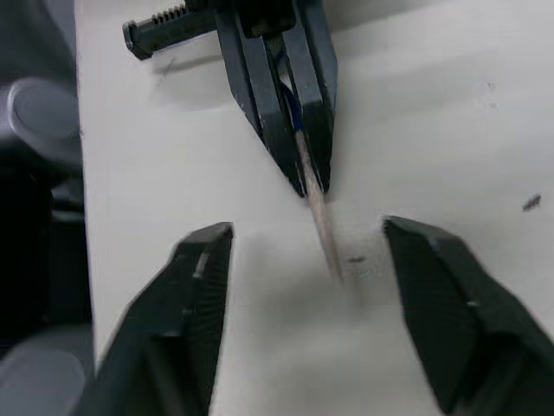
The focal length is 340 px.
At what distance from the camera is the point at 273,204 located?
0.13m

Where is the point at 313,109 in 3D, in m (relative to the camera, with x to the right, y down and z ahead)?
(0.012, -0.031, 0.110)

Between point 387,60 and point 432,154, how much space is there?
0.150 ft

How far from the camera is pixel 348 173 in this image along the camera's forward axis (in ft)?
0.42

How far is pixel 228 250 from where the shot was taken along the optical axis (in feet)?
0.34

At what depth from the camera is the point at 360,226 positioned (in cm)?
12.4

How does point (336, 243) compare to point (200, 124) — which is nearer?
point (336, 243)

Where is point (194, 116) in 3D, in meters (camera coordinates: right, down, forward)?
(-0.037, -0.039, 0.151)

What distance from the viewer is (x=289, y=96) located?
119 mm

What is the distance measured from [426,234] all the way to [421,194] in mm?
50

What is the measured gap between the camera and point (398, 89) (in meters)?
0.14

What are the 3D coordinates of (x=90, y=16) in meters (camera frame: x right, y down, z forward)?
(-0.100, -0.102, 0.180)

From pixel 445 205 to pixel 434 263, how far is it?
59 millimetres

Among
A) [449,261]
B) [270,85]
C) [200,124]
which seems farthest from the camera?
[200,124]

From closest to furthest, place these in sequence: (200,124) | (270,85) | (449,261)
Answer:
(449,261) < (270,85) < (200,124)

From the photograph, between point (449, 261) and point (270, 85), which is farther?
point (270, 85)

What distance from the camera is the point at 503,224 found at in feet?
0.39

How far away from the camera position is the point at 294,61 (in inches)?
4.37

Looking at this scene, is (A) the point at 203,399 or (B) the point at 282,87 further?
(B) the point at 282,87

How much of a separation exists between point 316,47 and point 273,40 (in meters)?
0.02

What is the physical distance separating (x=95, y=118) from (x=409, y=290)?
0.507 feet

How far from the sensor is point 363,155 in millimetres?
131

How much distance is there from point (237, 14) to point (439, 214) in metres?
0.10
